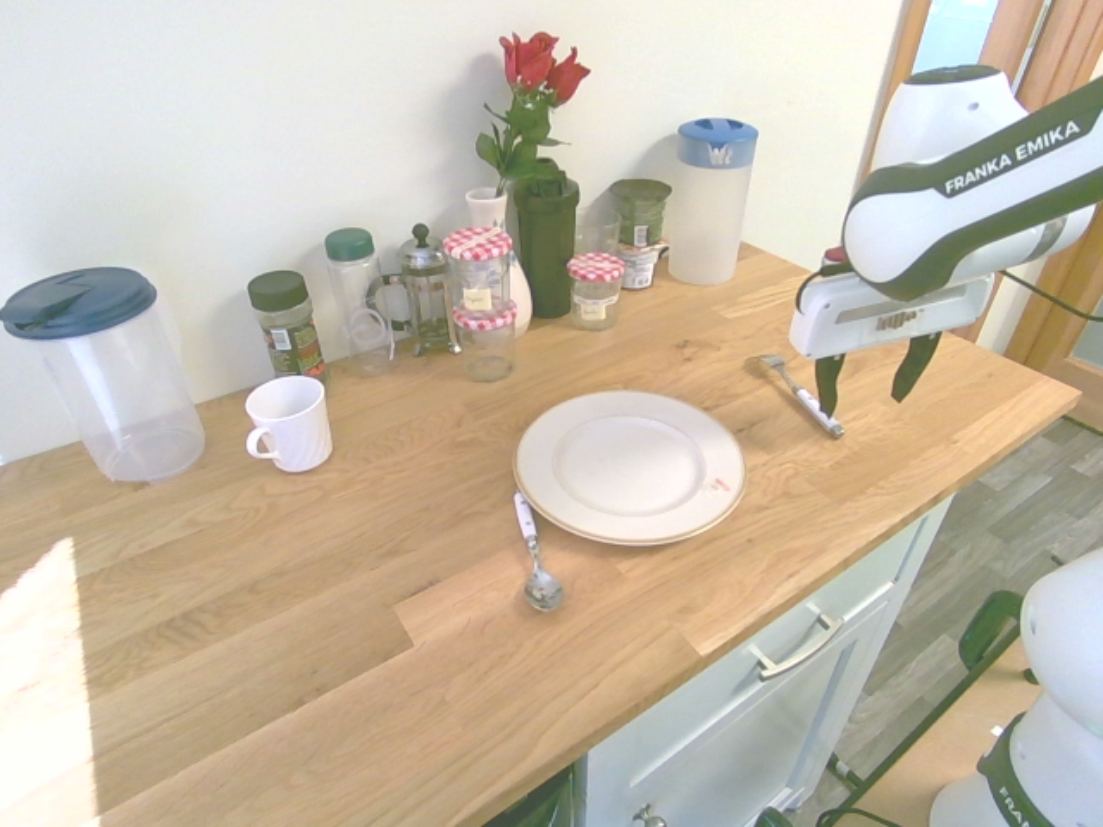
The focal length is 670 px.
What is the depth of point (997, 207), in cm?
41.4
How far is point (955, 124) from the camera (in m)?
0.521
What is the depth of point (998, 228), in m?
0.418
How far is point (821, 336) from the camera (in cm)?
65.8
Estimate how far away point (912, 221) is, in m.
0.461
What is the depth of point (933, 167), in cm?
44.6
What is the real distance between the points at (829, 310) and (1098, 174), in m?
0.281
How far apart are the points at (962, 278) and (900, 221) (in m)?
0.069
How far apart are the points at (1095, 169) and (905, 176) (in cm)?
11.7
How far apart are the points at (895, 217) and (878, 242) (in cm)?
2.1
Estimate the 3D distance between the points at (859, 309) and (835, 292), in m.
0.039
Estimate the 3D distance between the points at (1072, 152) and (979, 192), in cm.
5.4
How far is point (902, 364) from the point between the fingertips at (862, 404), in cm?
5.8
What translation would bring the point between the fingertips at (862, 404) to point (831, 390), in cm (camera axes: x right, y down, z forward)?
-5.1, -1.4, -3.9
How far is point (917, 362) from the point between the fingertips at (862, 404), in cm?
7.1
